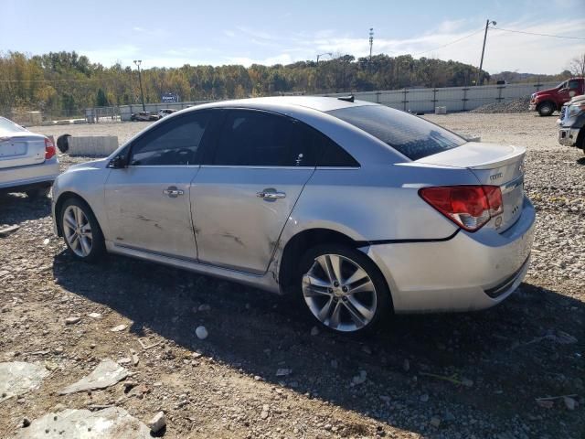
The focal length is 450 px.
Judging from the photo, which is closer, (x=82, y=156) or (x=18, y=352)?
(x=18, y=352)

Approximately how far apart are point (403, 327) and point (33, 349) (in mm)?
2736

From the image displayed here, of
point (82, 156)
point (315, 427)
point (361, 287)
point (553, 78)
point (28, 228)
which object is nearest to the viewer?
point (315, 427)

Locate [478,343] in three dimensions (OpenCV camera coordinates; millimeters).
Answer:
(1277, 850, 3094)

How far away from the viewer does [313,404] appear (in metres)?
2.62

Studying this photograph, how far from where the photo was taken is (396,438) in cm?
233

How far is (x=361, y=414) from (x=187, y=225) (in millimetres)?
2056

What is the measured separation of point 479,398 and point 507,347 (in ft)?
2.02

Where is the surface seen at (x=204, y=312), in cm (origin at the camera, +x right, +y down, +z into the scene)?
(-74, 77, 376)

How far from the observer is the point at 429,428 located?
2381 millimetres

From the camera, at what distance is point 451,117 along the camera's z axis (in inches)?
1298

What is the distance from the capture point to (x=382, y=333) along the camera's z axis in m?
3.27

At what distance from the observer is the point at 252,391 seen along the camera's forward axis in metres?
2.76

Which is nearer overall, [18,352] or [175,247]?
[18,352]

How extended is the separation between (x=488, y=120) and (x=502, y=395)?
1112 inches

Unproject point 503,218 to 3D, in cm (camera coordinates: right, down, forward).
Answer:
(135, -1, 289)

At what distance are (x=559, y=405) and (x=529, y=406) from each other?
0.53ft

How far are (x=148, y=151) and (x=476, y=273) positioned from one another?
9.92ft

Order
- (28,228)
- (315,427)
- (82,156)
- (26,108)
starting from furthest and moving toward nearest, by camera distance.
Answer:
(26,108) > (82,156) > (28,228) > (315,427)

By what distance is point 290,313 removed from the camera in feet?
12.0

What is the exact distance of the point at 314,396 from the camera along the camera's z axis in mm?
2693

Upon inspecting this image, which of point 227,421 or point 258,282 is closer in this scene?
point 227,421

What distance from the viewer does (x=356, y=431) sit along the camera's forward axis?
2.40 meters
